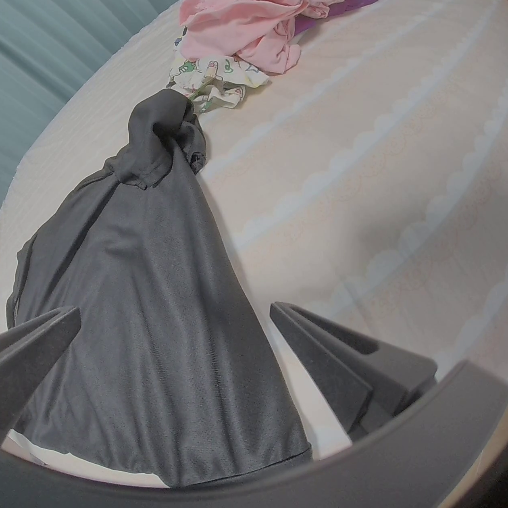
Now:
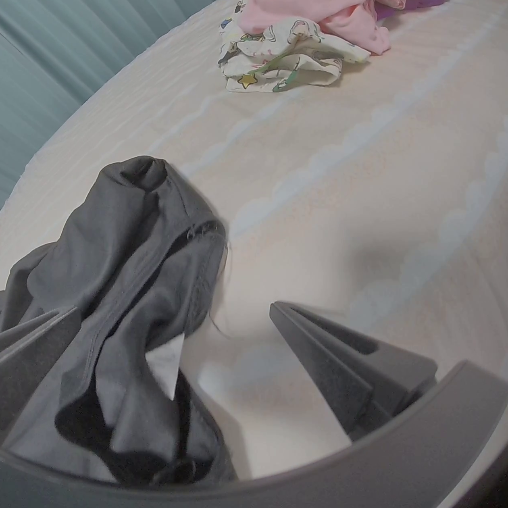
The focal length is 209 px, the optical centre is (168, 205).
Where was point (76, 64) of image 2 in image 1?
[56, 66]
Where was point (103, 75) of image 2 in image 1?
[83, 74]
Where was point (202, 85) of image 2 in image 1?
hidden
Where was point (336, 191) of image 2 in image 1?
[216, 185]
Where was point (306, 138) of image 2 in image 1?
[208, 151]
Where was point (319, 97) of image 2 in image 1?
[224, 118]
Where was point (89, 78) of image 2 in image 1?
[70, 78]
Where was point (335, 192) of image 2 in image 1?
[215, 186]
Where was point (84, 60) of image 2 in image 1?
[64, 61]
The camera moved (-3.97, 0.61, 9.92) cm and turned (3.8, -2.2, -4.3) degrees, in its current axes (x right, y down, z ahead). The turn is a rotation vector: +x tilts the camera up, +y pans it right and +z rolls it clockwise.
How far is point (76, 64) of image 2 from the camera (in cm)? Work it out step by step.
In image 1: (56, 66)
Lens distortion: too large to triangulate
Estimated depth ≈ 115.2 cm
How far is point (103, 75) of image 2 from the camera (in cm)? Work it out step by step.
In image 1: (83, 74)
Lens distortion: too large to triangulate
Estimated depth ≈ 124.2 cm
